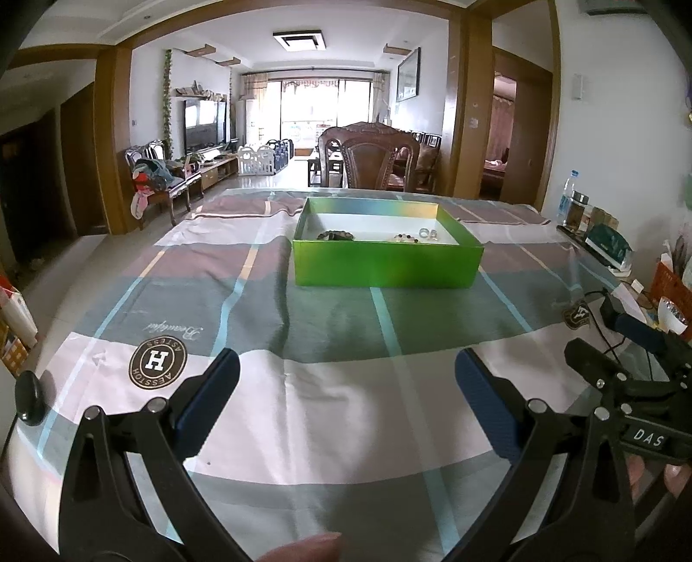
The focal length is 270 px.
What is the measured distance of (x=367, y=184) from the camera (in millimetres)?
1121

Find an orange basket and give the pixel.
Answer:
[671, 285]

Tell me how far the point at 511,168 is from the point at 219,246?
3.55 metres

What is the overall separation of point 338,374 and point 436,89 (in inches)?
133.95

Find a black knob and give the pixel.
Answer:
(29, 397)

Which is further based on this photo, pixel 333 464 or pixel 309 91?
pixel 309 91

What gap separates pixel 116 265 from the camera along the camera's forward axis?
176.2 centimetres

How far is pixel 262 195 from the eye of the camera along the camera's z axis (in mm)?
746

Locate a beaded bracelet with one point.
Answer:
(406,237)

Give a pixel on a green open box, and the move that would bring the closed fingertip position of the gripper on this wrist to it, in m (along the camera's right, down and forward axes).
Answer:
[387, 263], offset (0.056, -0.049, 0.227)

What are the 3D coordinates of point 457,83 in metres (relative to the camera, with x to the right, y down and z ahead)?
(0.984, -1.682, 1.752)

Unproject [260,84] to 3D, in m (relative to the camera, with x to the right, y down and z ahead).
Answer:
(-1.904, -4.212, 4.569)

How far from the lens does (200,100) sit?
3.32 m

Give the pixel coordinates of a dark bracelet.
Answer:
(334, 235)

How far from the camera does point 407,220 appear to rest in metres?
0.53

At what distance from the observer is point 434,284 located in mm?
382

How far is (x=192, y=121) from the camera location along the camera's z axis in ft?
10.82

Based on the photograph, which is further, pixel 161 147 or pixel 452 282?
pixel 161 147

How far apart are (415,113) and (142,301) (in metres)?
4.05

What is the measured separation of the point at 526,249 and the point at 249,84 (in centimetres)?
633.3

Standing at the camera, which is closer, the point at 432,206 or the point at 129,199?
the point at 432,206

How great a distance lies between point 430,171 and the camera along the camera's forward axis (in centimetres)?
254.2
